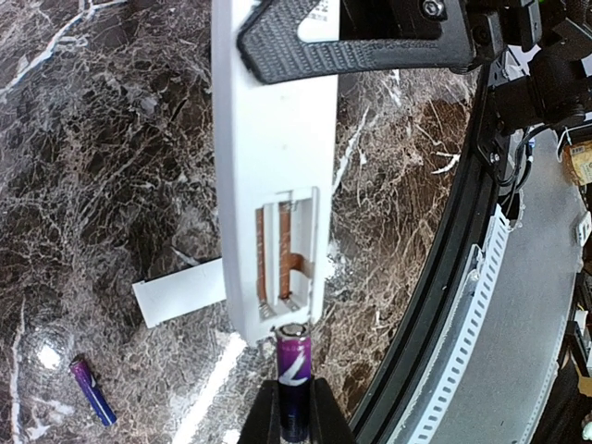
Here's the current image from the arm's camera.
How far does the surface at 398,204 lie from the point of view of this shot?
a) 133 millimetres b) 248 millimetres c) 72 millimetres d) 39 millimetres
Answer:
b) 248 millimetres
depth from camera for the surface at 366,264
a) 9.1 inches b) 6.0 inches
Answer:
a) 9.1 inches
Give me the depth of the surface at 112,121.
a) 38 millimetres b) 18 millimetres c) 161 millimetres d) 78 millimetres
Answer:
c) 161 millimetres
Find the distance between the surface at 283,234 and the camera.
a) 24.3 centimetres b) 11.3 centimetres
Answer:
b) 11.3 centimetres
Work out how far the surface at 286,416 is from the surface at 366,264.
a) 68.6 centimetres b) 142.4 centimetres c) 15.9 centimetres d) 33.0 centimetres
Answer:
c) 15.9 centimetres
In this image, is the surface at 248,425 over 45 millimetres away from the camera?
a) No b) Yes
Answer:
b) Yes
